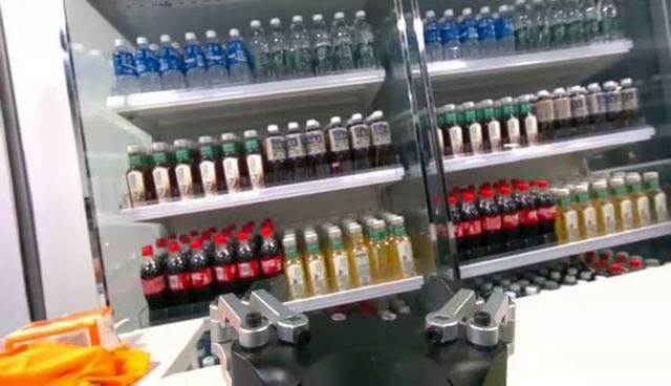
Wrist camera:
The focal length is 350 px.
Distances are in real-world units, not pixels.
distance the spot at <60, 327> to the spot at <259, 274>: 524 millimetres.
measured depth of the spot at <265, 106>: 1240 millimetres.
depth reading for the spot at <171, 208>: 1039 millimetres.
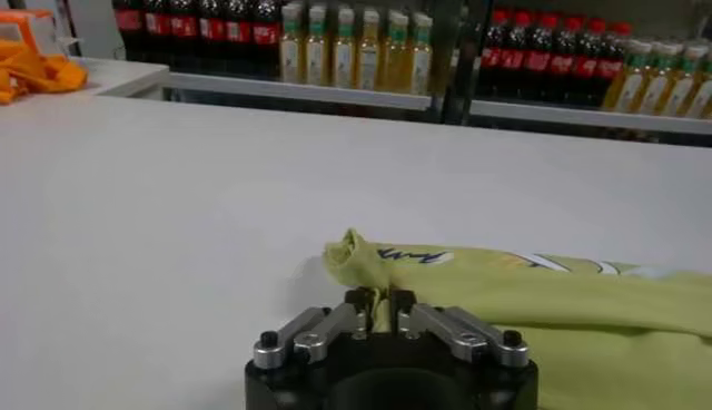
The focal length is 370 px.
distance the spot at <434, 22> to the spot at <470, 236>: 930 millimetres.
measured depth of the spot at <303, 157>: 423 millimetres.
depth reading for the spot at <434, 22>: 1047 millimetres.
